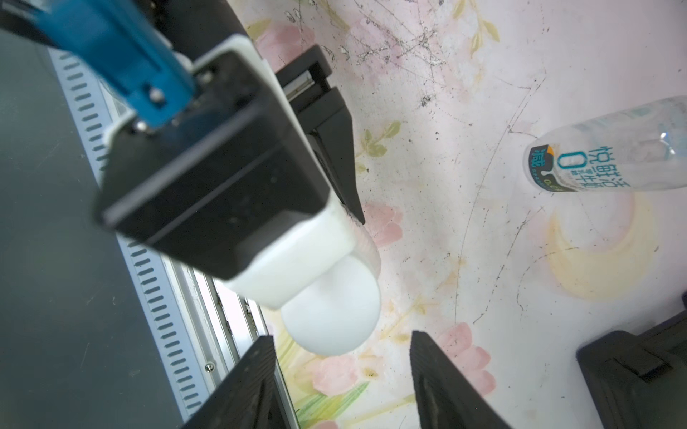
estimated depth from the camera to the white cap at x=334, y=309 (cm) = 8.5
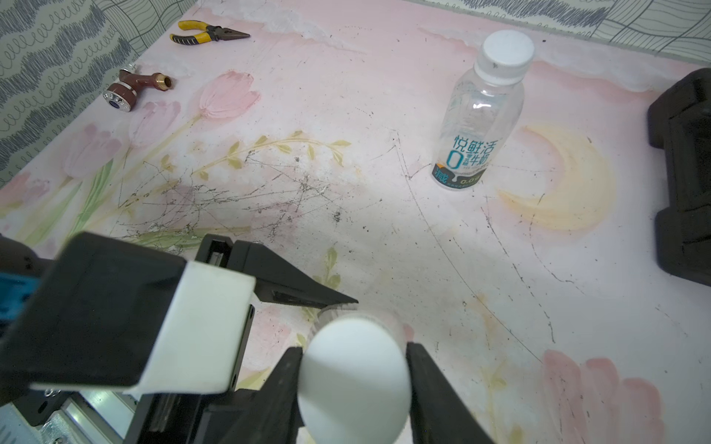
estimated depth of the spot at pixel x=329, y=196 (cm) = 34.8
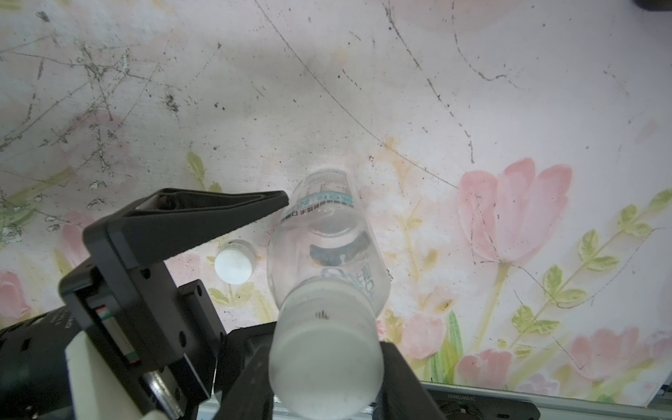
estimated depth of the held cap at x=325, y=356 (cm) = 8.1
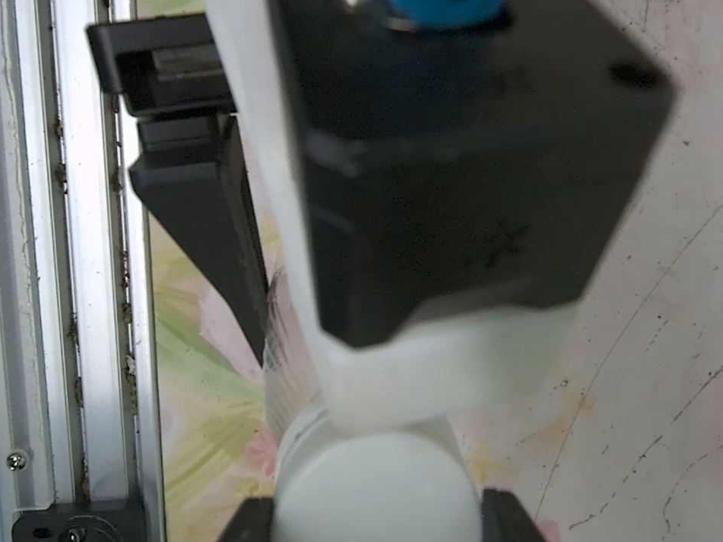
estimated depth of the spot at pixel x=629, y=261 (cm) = 31.0
